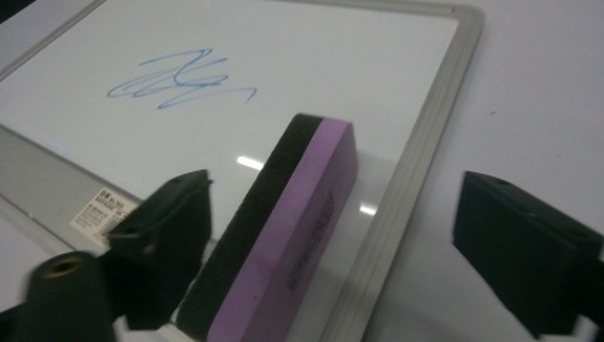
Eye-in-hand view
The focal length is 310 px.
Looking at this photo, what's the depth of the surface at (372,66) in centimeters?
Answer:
roughly 23.5 centimeters
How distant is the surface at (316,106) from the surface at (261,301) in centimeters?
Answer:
roughly 14.9 centimeters
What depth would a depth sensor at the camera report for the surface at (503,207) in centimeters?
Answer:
roughly 7.5 centimeters
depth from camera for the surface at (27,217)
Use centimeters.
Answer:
roughly 22.4 centimeters
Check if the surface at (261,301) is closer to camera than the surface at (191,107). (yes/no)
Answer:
yes
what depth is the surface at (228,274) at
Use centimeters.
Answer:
roughly 11.8 centimeters
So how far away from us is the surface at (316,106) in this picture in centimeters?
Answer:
roughly 22.5 centimeters
